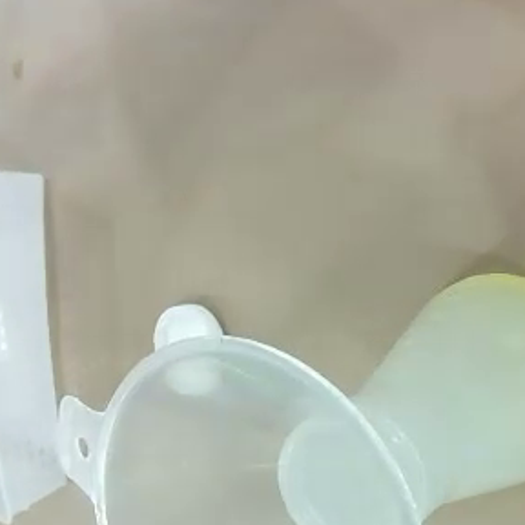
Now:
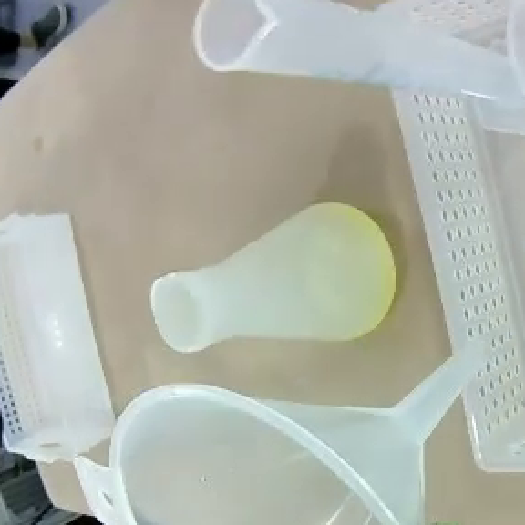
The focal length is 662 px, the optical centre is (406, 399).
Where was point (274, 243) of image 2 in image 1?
[484, 353]
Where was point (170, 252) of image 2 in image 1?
[200, 271]
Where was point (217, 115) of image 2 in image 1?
[331, 87]
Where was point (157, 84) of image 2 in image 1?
[232, 18]
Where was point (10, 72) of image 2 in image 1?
out of view
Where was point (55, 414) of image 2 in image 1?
out of view
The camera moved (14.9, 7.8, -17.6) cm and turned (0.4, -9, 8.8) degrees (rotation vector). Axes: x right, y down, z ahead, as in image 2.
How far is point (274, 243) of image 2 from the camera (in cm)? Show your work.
Match in image 1: (484, 353)
Lens distortion: small
Corrected for the turn = (484, 353) rotated by (-0.4, 9, -8.8) degrees = (584, 336)
Shift in x = 584 - 274 = 310 px
Pixels from centre = 584 - 406 = 178 px
Depth = (focal length × move right - pixels from centre × move ahead) / shift = (662 × 14.9 - 178 × (-17.6)) / 310 = (9863.8 - (-3132.8)) / 310 = 12996.6 / 310 = 41.9 cm
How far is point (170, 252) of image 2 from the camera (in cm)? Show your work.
Match in image 1: (200, 271)
Lens distortion: too large to triangulate
Estimated depth ≈ 60.1 cm
